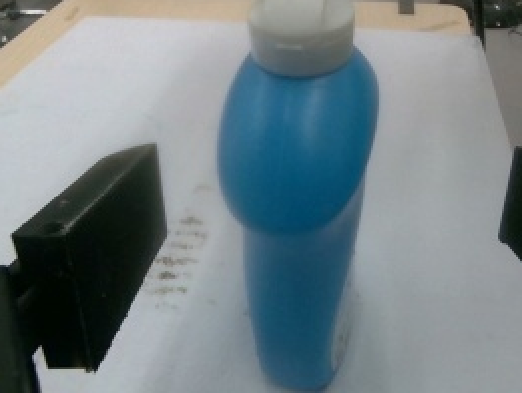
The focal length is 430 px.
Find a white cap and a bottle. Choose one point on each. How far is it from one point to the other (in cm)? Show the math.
White cap: pixel (301, 14), depth ~ 12.3 cm
Bottle: pixel (297, 122), depth ~ 12.7 cm
Offset in the image plane ~ 3.0 cm
Depth offset = 12.7 - 12.3 = 0.4 cm
Distance = sqrt(offset in the image plane**2 + depth offset**2) = sqrt(3.0**2 + 0.4**2) = 3.0 cm
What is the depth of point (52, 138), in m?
0.39
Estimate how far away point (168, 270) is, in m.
0.29
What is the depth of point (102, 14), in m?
0.61
